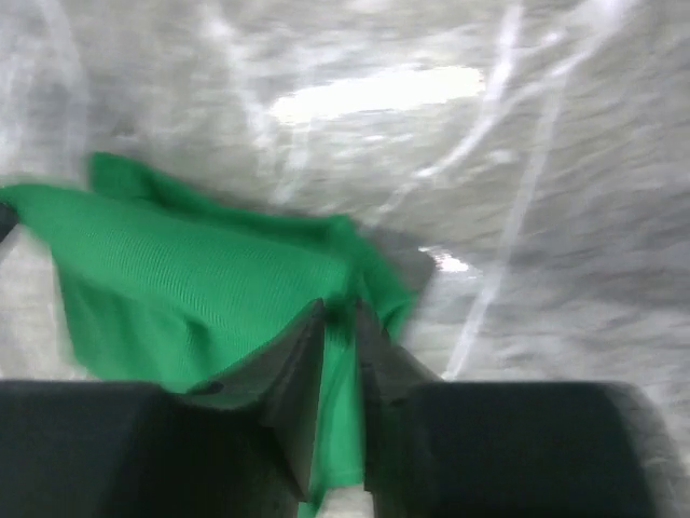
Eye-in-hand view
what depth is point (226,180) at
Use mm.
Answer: 217
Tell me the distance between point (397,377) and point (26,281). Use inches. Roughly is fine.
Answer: 16
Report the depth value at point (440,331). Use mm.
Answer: 191
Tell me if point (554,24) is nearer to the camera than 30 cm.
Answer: Yep
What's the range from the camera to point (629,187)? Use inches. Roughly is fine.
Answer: 6
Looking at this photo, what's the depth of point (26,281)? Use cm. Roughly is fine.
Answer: 35
